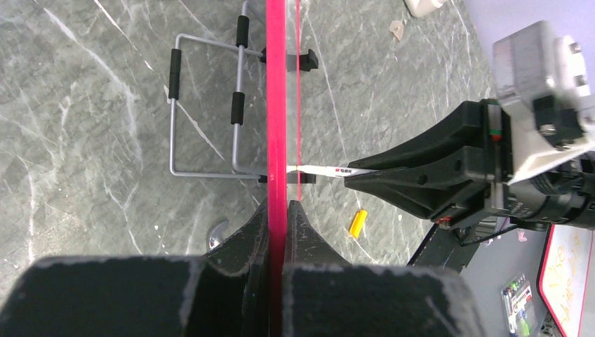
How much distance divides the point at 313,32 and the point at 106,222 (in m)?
0.342

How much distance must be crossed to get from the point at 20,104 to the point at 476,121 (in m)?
0.360

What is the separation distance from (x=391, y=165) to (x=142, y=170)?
0.793 ft

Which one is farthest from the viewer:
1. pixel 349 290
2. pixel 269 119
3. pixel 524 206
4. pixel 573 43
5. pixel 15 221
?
pixel 15 221

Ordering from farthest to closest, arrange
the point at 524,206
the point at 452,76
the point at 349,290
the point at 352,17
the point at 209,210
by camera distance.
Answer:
the point at 452,76, the point at 352,17, the point at 209,210, the point at 524,206, the point at 349,290

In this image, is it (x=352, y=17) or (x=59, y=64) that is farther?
(x=352, y=17)

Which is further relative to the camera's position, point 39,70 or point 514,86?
point 39,70

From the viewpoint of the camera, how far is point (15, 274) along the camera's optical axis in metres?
0.254

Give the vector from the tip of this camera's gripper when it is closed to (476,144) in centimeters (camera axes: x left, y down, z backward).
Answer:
(-12.5, -3.4, -5.1)

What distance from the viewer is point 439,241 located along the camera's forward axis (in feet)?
1.808

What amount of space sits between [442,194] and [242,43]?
0.905 ft

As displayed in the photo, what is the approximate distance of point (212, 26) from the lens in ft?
1.130

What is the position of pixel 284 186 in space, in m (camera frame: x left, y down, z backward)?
(0.004, 0.005, -0.102)

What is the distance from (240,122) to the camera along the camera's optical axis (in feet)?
1.165

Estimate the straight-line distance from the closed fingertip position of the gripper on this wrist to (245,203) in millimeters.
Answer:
220

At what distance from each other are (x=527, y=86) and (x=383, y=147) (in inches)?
13.56

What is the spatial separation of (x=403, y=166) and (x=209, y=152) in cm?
20.7

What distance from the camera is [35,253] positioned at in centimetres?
26.1

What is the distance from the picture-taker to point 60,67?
0.271 m

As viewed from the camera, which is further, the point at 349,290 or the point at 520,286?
the point at 520,286

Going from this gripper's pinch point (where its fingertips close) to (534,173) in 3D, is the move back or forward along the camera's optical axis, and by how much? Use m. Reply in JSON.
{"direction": "forward", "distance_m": 0.026}

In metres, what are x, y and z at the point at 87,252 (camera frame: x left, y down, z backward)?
(0.195, 0.076, -0.280)

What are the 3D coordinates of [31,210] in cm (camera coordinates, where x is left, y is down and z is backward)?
(23.0, 3.5, -25.9)

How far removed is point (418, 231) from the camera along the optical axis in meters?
0.525

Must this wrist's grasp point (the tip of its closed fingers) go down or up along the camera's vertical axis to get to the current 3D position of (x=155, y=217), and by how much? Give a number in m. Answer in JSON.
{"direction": "down", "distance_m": 0.032}

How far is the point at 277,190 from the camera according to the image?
10.1 cm

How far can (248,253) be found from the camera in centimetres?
8.2
